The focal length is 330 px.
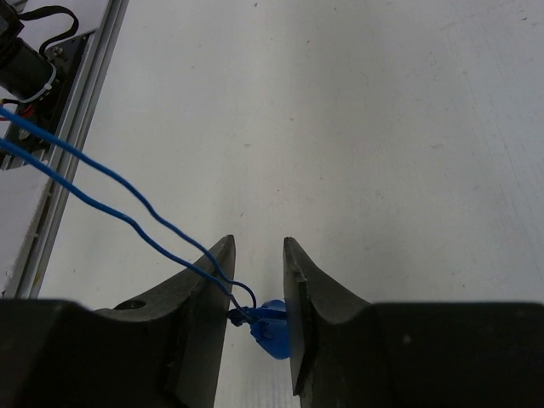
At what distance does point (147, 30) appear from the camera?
45.0 cm

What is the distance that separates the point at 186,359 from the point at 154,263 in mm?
217

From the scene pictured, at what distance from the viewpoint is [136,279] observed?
0.891 ft

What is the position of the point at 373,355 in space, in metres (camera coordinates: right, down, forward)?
(0.011, 0.016, 0.035)

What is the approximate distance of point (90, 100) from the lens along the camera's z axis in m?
0.422

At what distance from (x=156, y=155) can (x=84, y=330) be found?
0.313 meters

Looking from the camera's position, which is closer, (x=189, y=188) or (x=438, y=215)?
(x=438, y=215)

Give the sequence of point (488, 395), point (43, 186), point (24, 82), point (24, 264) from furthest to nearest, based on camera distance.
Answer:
point (24, 82) → point (43, 186) → point (24, 264) → point (488, 395)

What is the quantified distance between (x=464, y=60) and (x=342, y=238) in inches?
6.75

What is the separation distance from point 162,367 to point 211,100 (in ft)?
1.028

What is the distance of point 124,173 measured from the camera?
335 millimetres

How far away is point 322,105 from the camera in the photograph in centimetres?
28.7

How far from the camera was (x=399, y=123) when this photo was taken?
25.3 cm

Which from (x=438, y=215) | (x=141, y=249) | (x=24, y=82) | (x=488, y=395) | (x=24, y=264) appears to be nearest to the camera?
(x=488, y=395)

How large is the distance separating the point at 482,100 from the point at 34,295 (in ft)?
1.349

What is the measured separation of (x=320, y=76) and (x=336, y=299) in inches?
10.44

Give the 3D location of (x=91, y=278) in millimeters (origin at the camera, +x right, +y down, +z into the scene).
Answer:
(-158, 65, 288)

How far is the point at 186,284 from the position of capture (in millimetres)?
89

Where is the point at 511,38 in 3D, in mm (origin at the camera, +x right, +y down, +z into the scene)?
(182, -126, 252)

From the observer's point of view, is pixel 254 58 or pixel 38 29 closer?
pixel 254 58

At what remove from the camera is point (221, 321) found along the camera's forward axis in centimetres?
11.8

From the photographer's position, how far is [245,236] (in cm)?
25.5

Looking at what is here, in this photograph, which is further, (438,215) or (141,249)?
(141,249)
